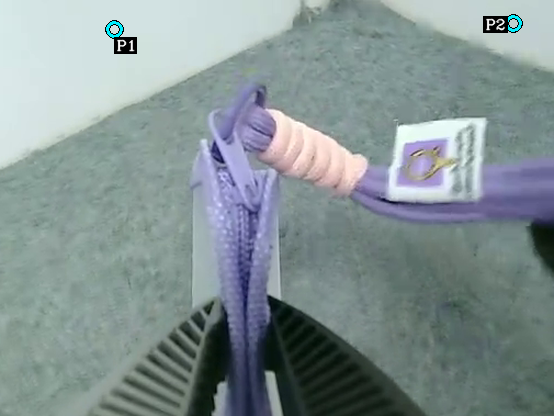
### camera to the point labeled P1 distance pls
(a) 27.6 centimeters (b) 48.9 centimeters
b

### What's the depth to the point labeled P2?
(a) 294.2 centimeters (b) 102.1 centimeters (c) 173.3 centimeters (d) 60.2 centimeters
d

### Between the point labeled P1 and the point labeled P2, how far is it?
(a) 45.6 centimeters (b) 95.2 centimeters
a

